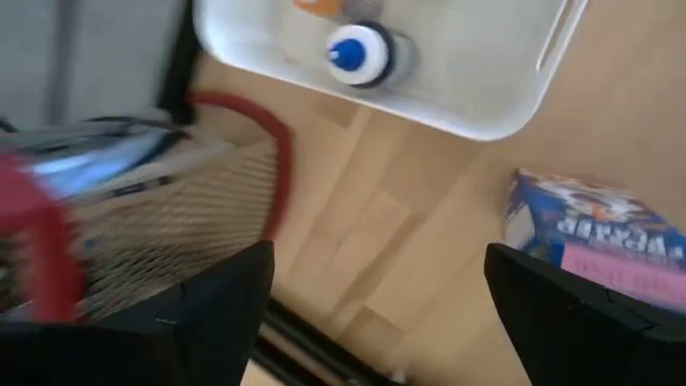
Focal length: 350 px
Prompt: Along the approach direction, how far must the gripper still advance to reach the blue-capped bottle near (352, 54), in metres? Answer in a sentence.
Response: The approach-axis offset between the TCP and the blue-capped bottle near (352, 54) is 0.077 m.

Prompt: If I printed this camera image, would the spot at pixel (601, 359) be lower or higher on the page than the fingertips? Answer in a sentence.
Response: The spot at pixel (601, 359) is lower in the camera image.

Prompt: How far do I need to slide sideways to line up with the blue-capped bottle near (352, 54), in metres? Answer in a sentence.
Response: The lateral move that lines the hand up with the blue-capped bottle near (352, 54) is 0.008 m to the left.

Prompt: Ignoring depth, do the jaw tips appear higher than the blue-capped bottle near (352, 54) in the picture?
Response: No.

